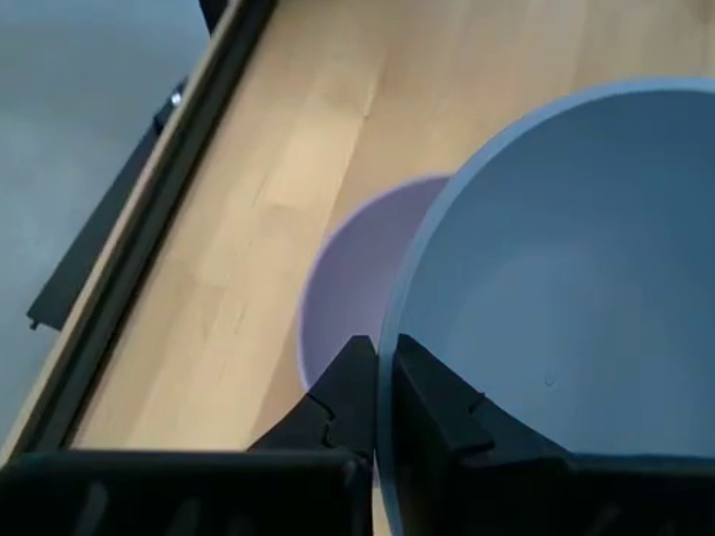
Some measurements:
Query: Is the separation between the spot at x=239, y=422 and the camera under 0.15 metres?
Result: no
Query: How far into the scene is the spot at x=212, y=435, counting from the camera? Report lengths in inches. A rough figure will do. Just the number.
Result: 11
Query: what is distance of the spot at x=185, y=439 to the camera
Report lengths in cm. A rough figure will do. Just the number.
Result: 28
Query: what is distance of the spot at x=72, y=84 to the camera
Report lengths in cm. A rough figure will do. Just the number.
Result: 140
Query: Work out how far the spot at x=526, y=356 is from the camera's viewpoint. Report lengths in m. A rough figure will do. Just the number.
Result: 0.14
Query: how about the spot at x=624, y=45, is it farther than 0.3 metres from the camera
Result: yes
